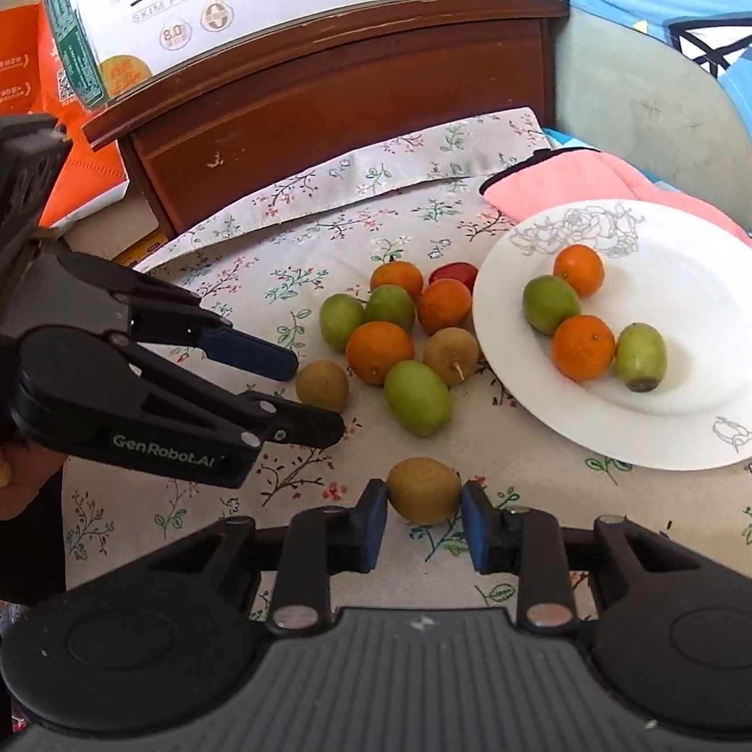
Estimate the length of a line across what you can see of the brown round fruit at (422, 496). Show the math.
Actual span ~ 2.3 cm
Edges: (417, 525), (429, 458)
Span in pixels = sqrt((429 - 417)**2 + (525 - 458)**2) = 68 px
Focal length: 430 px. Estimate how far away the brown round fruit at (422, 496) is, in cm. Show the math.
Depth = focal length * actual span / span in pixels = 430 * 2.3 / 68 = 14.5 cm
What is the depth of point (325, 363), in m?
0.213
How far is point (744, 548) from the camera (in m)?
0.140
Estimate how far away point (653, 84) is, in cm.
28.8
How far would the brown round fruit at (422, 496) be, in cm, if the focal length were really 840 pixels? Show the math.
Depth = focal length * actual span / span in pixels = 840 * 2.3 / 68 = 28.4 cm
